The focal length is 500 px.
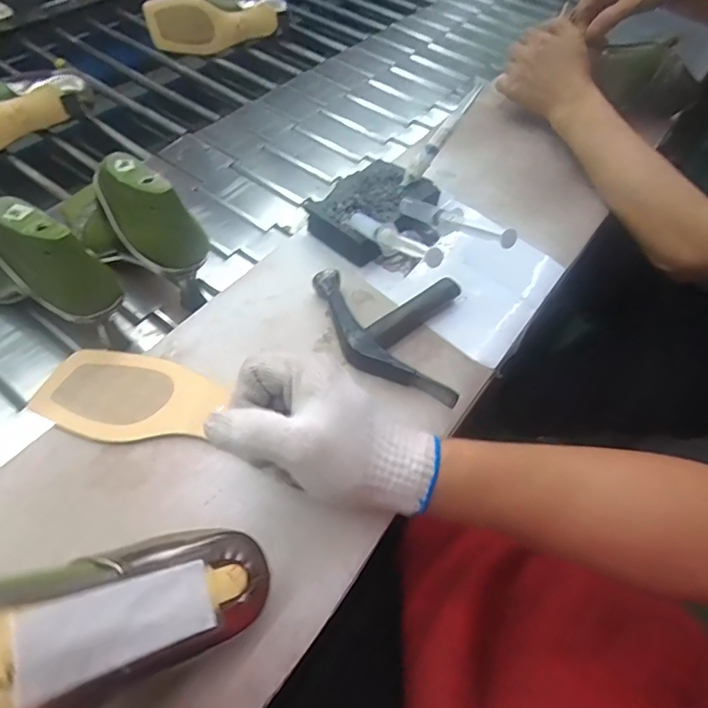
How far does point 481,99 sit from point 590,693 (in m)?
0.690

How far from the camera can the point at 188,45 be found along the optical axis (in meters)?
0.847

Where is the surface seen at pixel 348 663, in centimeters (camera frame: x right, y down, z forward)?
(-0.5, 30.0, 48.2)

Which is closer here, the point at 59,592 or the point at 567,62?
the point at 59,592

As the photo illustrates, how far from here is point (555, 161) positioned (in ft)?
2.068

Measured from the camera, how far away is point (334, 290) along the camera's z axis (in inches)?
18.10

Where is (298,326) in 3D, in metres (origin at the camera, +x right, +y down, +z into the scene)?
(-0.051, -0.025, 0.455)

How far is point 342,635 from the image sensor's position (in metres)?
0.497

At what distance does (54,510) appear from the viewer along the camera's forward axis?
0.344 meters

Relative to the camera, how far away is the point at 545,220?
1.988 feet

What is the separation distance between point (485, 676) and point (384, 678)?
0.144m

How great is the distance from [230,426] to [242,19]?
0.832 m

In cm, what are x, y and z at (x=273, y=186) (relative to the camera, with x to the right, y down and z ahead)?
(-10.8, -22.4, 66.3)

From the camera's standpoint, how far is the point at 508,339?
0.467 metres

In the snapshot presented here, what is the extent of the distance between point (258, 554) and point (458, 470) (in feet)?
0.435

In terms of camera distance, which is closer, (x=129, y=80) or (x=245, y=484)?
(x=245, y=484)

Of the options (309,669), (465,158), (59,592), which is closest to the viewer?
(59,592)

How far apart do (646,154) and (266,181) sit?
1.513 ft

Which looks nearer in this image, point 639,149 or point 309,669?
point 309,669

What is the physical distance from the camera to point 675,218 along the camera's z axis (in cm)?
54.0

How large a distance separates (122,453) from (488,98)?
0.642 m

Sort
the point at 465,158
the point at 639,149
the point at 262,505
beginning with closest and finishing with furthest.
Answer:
the point at 262,505 → the point at 639,149 → the point at 465,158

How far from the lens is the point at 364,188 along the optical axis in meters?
0.533
